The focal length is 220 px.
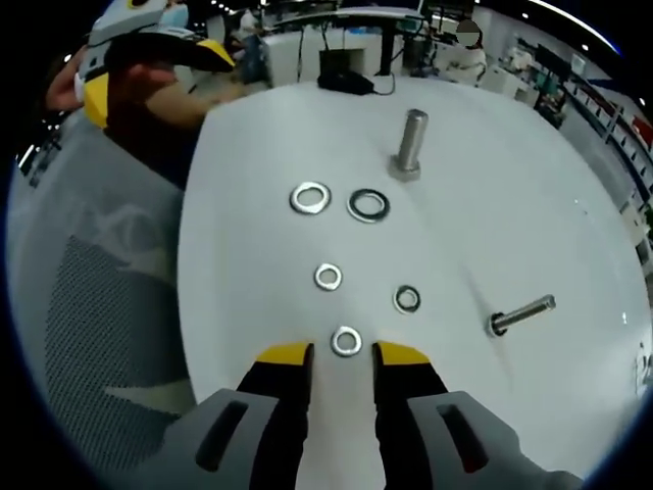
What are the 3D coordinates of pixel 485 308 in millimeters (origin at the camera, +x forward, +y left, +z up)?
(130, -113, -45)

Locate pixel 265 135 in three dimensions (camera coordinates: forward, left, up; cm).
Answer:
(24.2, 8.9, 14.7)

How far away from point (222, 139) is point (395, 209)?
253 mm

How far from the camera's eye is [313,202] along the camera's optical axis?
18.0 centimetres

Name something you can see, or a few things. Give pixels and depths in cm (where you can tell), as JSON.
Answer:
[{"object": "small silver washer", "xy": [346, 342], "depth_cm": 12.6}, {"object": "thick large upright bolt", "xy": [409, 143], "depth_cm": 16.1}, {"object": "thin small upright bolt", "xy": [520, 313]}]

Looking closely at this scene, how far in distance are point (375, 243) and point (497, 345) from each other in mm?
126

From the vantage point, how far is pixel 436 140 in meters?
0.233

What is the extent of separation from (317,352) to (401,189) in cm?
15.3

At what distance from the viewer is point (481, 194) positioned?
0.186 m

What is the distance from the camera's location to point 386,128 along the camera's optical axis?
24.4 cm

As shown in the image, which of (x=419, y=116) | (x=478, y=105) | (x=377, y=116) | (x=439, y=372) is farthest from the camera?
(x=478, y=105)

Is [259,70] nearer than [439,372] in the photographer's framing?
No

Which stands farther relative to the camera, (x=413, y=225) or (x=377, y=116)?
(x=377, y=116)

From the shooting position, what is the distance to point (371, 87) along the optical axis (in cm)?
30.1

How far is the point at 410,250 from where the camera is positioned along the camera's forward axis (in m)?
0.156

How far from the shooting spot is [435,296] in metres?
0.138

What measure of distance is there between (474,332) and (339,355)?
0.097 metres

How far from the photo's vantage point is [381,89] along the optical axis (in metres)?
0.326
